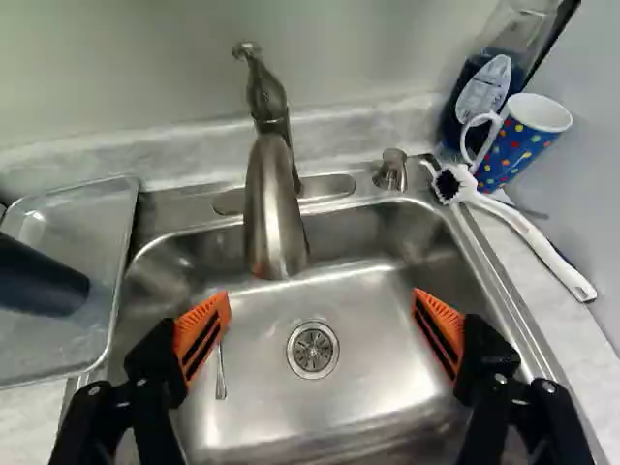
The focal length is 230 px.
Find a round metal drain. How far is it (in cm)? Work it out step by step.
Pixel: (313, 350)
Opposite edges: (287, 350), (338, 350)
Apparent span = 338 − 287 = 51 px
True span ≈ 11.2 cm
Depth = focal length × true span ÷ apparent span = 230 × 11.2 ÷ 51 = 50.5 cm
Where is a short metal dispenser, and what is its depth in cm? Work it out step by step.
Pixel: (393, 172)
Opposite edges: (388, 190), (395, 148)
Apparent span = √((395 − 388)² + (190 − 148)²) = 43 px
True span ≈ 7.4 cm
Depth = focal length × true span ÷ apparent span = 230 × 7.4 ÷ 43 = 39.6 cm
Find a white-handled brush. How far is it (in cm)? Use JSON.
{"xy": [529, 232], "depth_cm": 37.2}
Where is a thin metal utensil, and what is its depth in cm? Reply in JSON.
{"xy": [221, 376], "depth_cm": 47.9}
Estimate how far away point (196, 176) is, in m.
0.447
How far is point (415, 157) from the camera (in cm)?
48.3
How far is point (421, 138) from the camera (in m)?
0.472
